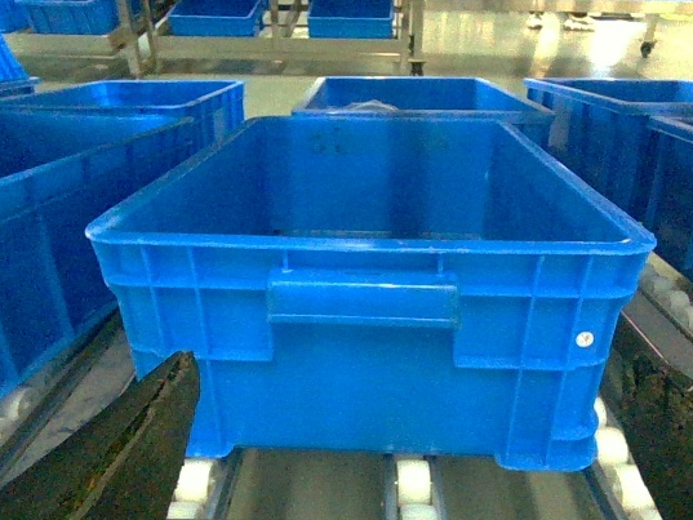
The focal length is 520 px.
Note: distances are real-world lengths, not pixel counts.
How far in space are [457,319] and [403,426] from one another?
0.312 ft

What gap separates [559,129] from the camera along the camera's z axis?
0.928m

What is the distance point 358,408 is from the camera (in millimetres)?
325

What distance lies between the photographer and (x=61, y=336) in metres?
0.456

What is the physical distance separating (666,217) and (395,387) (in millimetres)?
522

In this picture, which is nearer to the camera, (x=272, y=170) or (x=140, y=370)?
(x=140, y=370)

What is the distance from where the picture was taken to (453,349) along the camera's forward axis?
295 millimetres

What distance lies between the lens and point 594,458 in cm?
32.7

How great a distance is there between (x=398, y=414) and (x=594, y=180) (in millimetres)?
641

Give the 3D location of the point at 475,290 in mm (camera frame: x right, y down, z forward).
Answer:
(70, 17, 278)

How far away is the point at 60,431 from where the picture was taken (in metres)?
0.356

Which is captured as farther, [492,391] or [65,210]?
[65,210]

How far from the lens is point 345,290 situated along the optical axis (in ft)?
0.889

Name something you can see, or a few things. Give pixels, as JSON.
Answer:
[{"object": "blue crate", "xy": [376, 258]}]

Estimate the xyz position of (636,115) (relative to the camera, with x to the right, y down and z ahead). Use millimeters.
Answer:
(396, -198, 688)

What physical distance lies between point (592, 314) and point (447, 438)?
12.2 centimetres

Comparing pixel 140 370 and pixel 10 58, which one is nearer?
pixel 140 370

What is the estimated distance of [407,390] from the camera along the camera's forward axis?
0.316 meters
